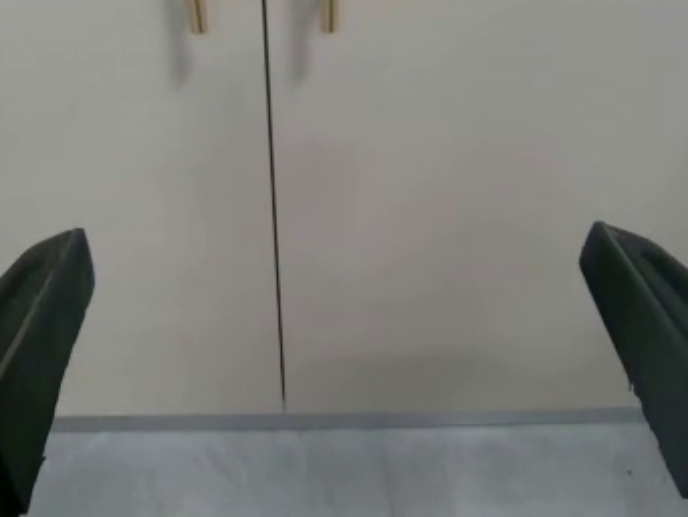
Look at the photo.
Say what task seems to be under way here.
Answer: The gripper seems to be facing a closed cabinet, perhaps to open it, though it isn't touching anything yet.
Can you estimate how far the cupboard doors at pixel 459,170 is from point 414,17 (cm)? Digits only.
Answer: 12.9
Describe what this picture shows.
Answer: Two dark gripper fingers are spread open in front of a pair of closed, pale cabinet doors with brass-coloured handles, above a grey surface.
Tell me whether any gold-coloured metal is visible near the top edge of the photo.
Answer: Yes, the ends of two gold-coloured handles show at the top.
